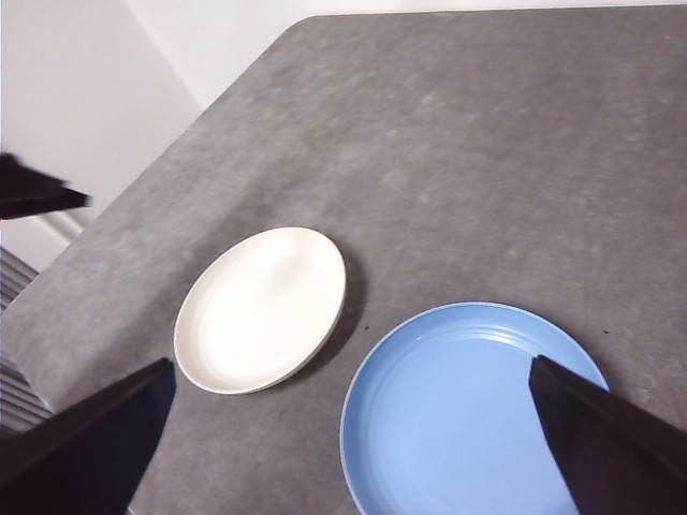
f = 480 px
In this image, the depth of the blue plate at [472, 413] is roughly 37 centimetres.
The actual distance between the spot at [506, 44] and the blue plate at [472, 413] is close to 51 centimetres.
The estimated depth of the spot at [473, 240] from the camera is 48 centimetres.
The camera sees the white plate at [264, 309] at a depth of 52 centimetres.
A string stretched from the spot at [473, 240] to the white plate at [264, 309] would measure 23 centimetres.
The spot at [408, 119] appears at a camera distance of 64 centimetres.
